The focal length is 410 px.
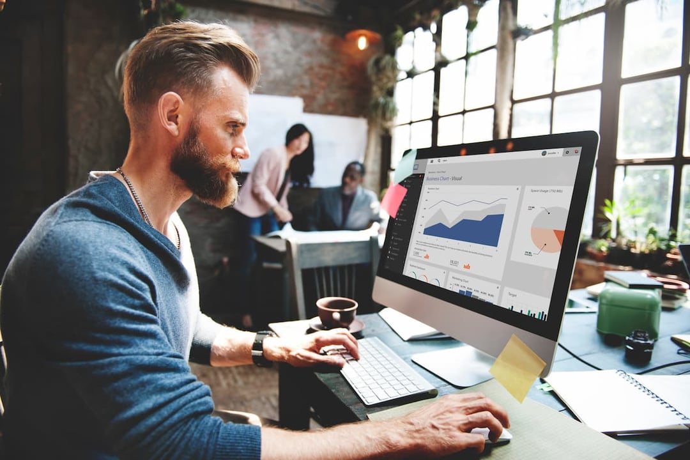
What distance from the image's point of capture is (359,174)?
13.1 ft

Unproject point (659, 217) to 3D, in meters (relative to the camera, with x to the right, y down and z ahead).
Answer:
(1.85, -0.07, 2.38)

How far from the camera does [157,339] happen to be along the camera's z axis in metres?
0.64

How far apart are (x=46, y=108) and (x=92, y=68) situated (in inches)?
21.4

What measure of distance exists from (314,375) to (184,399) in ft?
1.27

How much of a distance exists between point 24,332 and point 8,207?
12.4ft

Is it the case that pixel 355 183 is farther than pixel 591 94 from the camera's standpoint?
Yes

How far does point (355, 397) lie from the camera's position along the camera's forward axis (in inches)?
32.5

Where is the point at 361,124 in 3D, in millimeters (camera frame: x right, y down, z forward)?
(204, -1266, 4891)

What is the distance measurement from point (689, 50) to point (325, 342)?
255 centimetres

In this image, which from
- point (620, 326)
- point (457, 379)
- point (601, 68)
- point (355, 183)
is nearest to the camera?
point (457, 379)

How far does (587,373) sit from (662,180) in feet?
6.65

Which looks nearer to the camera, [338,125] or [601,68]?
[601,68]

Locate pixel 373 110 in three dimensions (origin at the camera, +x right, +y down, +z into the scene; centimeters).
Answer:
(33, -139, 473)

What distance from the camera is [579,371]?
94cm

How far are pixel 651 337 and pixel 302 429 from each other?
100 cm

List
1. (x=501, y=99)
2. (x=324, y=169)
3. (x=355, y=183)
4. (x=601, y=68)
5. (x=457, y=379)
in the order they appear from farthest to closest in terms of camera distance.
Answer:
(x=324, y=169) > (x=355, y=183) > (x=501, y=99) > (x=601, y=68) > (x=457, y=379)

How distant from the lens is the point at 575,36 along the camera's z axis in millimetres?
2582

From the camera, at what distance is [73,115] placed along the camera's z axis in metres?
3.67

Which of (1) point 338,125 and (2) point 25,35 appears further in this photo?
(1) point 338,125

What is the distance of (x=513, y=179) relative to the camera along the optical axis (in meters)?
0.88

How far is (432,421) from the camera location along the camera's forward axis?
2.20 ft

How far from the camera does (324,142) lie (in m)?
4.70
